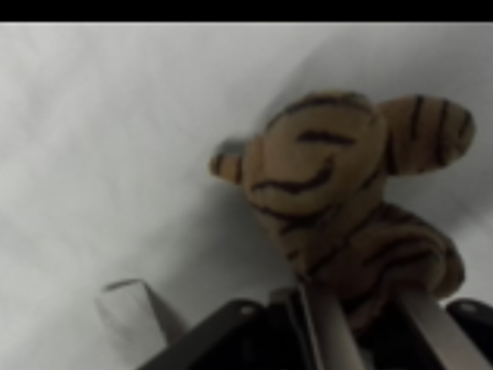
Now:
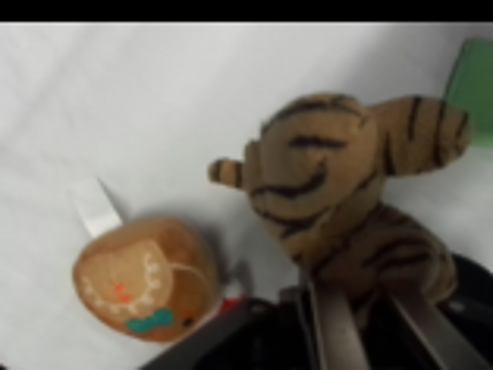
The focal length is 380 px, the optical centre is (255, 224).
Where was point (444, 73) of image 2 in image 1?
out of view
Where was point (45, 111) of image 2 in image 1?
[74, 170]
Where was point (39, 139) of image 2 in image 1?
[58, 212]
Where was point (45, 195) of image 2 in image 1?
[58, 298]
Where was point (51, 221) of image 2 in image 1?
[64, 334]
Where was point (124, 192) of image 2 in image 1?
[182, 311]
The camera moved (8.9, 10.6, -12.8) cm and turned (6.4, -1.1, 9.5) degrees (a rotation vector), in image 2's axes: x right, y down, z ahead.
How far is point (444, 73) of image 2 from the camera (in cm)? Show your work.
Same point in image 1: out of view, so can't triangulate
Depth by eye ≈ 33.0 cm
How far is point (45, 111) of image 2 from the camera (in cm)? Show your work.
Same point in image 1: (74, 170)
Lens distortion: small
Without the rotation = (74, 170) rotated by (-6.4, 1.1, -9.5) degrees = (81, 242)
Shift in y = 242 - 111 = 131 px
Pixels from centre = 242 - 224 = 18 px
Depth = (focal length × move down - pixels from centre × move ahead) / shift = (380 × 10.6 - 18 × (-12.8)) / 131 = (4028 - (-230.4)) / 131 = 4258.4 / 131 = 32.5 cm
